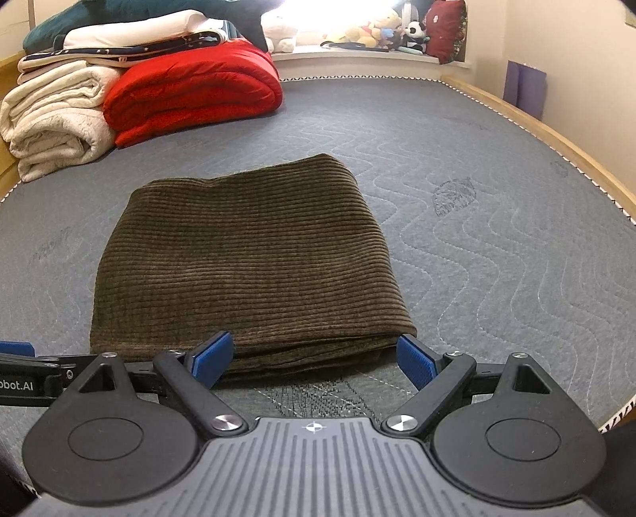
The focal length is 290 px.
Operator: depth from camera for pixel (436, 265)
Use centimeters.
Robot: Around 38.4 cm
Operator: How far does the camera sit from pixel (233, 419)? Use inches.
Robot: Around 2.4 in
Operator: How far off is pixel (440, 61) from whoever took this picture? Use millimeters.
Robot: Around 1268 mm
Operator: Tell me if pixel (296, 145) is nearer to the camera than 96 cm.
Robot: Yep
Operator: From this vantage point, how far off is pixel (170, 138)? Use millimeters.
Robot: Around 848 mm
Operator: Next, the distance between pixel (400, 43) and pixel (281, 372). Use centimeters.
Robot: Around 183.2 cm
